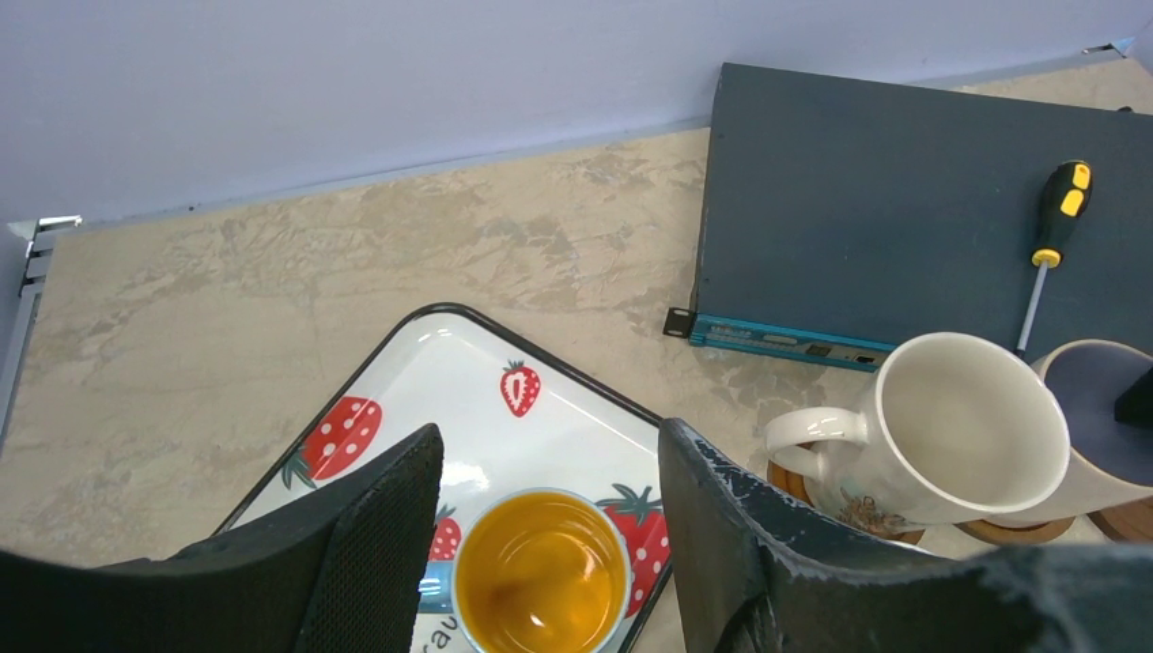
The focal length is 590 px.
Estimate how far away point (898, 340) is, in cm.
41.9
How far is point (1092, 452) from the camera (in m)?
0.326
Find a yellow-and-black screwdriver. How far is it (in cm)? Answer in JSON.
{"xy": [1066, 191], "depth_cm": 45.3}
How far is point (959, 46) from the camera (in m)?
0.617
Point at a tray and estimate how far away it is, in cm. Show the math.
Position in the image: (541, 429)
Endpoints: (442, 558), (511, 331)
Span in the image = √((511 - 442)² + (558 - 331)²) = 237 px
Actual span ≈ 16.9 cm
Depth = focal length · actual span / span in the image = 590 · 16.9 / 237 = 42.1 cm
